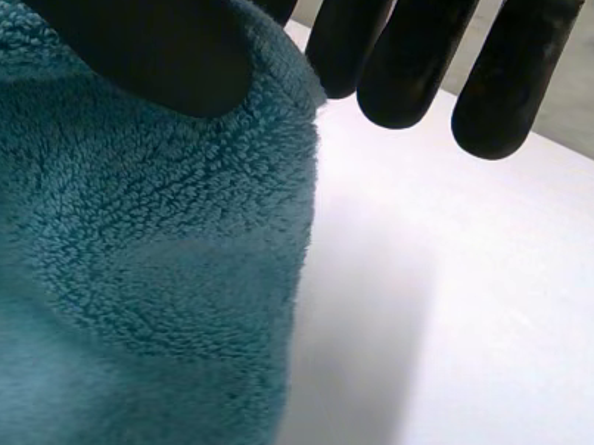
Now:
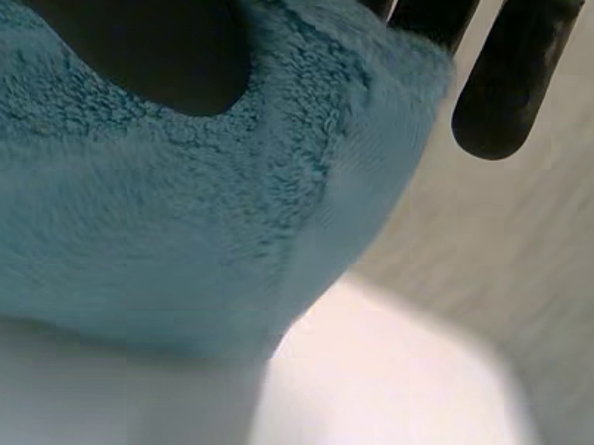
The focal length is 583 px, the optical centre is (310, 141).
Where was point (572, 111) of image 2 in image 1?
out of view
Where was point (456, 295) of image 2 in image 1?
out of view
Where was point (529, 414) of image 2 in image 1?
out of view
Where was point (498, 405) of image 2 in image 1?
out of view
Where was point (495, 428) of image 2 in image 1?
out of view
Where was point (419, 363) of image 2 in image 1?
out of view
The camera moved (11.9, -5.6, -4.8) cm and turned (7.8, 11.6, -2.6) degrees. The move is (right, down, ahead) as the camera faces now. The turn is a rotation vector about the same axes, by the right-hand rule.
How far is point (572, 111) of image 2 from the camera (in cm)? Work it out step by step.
Same point in image 1: out of view, so can't triangulate
Depth by eye ≈ 62.8 cm
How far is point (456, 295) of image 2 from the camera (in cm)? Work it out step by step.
Same point in image 1: out of view, so can't triangulate
Depth by eye ≈ 68.3 cm
